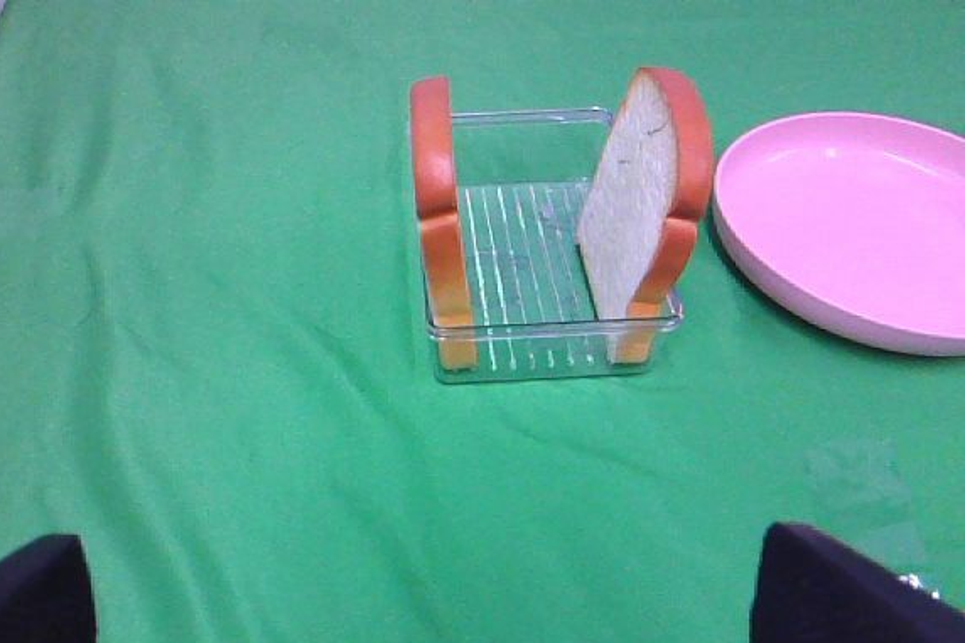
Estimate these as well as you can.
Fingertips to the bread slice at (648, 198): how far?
34 centimetres
